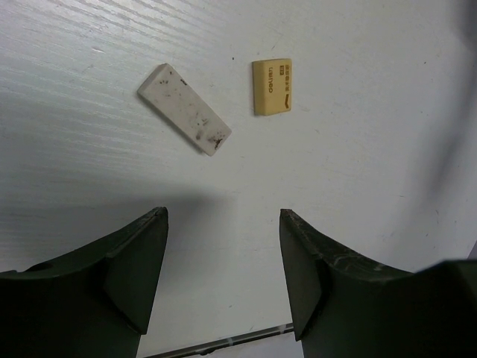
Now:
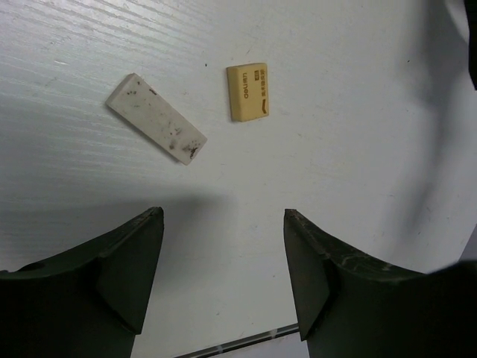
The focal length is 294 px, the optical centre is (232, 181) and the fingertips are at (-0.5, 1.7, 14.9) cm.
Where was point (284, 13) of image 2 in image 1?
[309, 11]
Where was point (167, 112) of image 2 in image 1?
[195, 103]
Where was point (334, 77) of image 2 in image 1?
[353, 75]
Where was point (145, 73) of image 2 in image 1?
[176, 64]
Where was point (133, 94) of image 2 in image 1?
[165, 83]
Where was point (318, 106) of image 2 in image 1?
[337, 103]
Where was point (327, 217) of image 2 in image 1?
[339, 215]
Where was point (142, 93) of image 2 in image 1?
[174, 83]
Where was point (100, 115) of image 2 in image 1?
[131, 104]
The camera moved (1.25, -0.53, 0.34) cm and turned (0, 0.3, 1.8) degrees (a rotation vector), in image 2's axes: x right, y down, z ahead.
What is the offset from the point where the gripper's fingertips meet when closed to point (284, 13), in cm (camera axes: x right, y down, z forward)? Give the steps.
Match in image 1: (309, 11)
Lens distortion: small
Without the rotation = (309, 11) rotated by (0, -0.3, -1.8) degrees = (302, 9)
Shift in x = 302 - 284 = 18 px
Pixels from centre = 302 - 232 = 70 px
Depth = (focal length * move right - pixels from centre * move ahead) / shift = (294 * 1.25 - 70 * 0.34) / 18 = (367.5 - 23.8) / 18 = 343.7 / 18 = 19.1 cm
Right of the camera: about 3.4 cm
Down from the camera: about -11.1 cm
From the fingertips = (right, down, depth) - fingertips = (3.4, -11.1, 19.1) - (-0.5, 1.7, 14.9) = (3.9, -12.8, 4.2) cm
Between the fingers? no
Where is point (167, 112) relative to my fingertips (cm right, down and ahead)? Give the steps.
Match in image 1: (195, 103)
Lens distortion: small
Without the rotation = (195, 103) rotated by (0, -0.3, -1.8) degrees = (191, 104)
Shift in x = 191 - 167 = 24 px
Pixels from centre = 191 - 232 = -41 px
Depth = (focal length * move right - pixels from centre * move ahead) / shift = (294 * 1.25 - (-41) * 0.34) / 24 = (367.5 - (-13.94)) / 24 = 381.44 / 24 = 15.9 cm
Right of the camera = (x - centre x) * depth / focal length = (167 - 232) * 15.9 / 294 = -3.5 cm
Down from the camera = (y - centre y) * depth / focal length = (112 - 181) * 15.9 / 294 = -3.7 cm
From the fingertips = (right, down, depth) - fingertips = (-3.5, -3.7, 15.9) - (-0.5, 1.7, 14.9) = (-3.0, -5.4, 1.0) cm
Between the fingers? no
